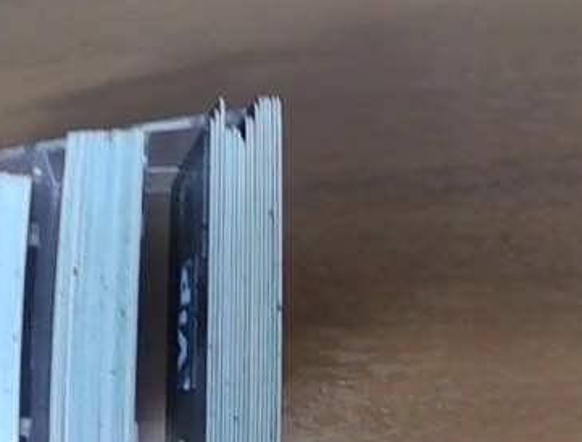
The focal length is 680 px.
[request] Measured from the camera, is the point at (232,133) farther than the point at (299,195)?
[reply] no
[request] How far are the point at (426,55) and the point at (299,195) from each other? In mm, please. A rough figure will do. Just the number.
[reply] 68
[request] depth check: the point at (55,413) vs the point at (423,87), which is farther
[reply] point at (423,87)
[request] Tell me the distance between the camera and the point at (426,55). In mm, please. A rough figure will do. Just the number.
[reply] 231
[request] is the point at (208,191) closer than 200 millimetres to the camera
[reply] yes
